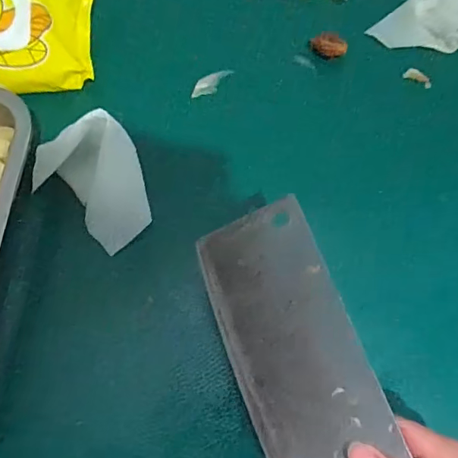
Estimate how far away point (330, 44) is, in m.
0.397
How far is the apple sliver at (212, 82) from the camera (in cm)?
40.7
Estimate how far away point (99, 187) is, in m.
0.331
